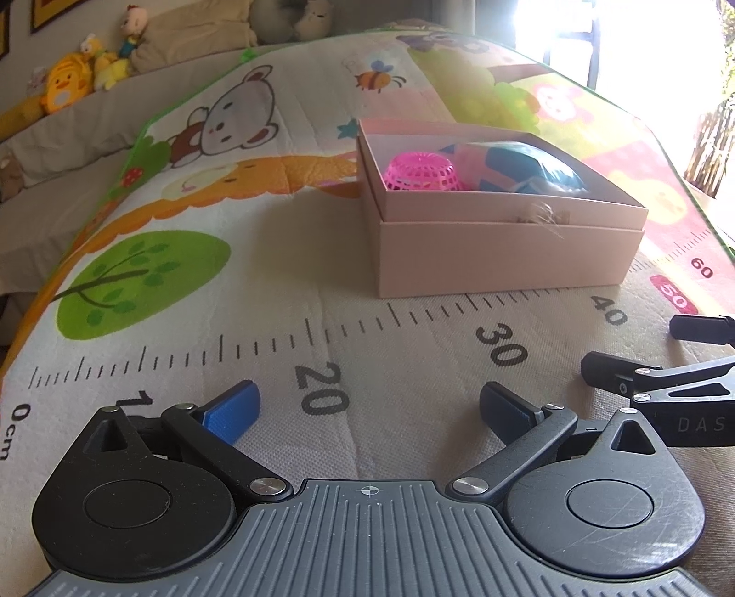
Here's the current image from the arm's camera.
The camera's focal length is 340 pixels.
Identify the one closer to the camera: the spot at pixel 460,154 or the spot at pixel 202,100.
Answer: The spot at pixel 460,154 is closest.
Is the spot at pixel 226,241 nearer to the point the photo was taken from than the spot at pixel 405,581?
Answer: no
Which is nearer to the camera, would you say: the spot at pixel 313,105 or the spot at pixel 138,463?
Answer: The spot at pixel 138,463 is nearer.
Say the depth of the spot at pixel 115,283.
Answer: Roughly 217 mm.
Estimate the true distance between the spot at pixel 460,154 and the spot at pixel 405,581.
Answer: I'd say 276 mm.
